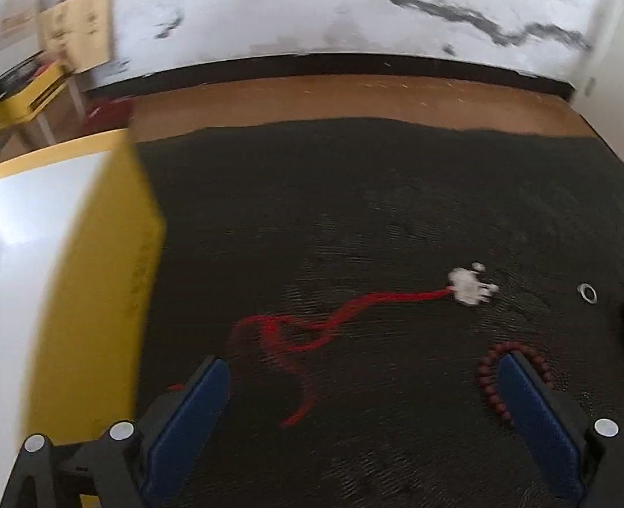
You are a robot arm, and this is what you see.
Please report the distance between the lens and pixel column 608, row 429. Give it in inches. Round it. Approximately 2 inches.
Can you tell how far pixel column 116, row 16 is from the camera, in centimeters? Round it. I'd estimate 106 centimeters.
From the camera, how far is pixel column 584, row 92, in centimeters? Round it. Close to 124 centimeters.
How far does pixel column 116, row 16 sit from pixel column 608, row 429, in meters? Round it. Roughly 1.72 meters.
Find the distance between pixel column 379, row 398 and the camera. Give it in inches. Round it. Depth: 8 inches.
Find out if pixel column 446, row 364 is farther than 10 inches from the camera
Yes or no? No
